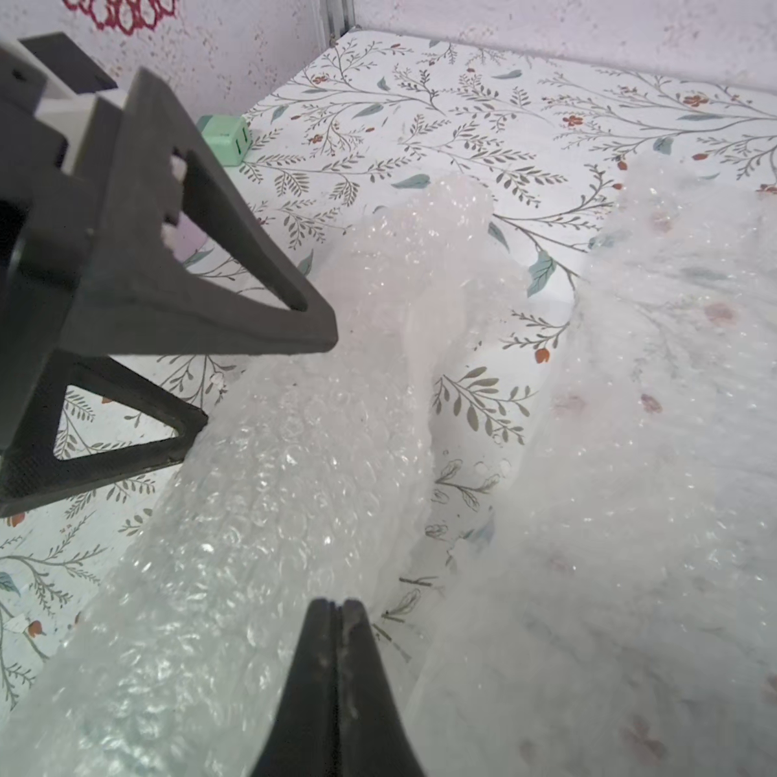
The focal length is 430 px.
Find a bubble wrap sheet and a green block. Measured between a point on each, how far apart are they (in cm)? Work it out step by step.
Bubble wrap sheet: pixel (707, 605), depth ≈ 18.1 cm
Green block: pixel (228, 136), depth ≈ 39.1 cm
Difference across the image ≈ 38.7 cm
Depth difference = 39.1 - 18.1 = 21.0 cm
Total distance = √(difference across the image² + depth difference²) = √(38.7² + 21.0²) = 44.0 cm
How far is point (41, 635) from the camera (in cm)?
21.8
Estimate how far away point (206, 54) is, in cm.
46.9
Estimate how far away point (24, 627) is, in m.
0.221
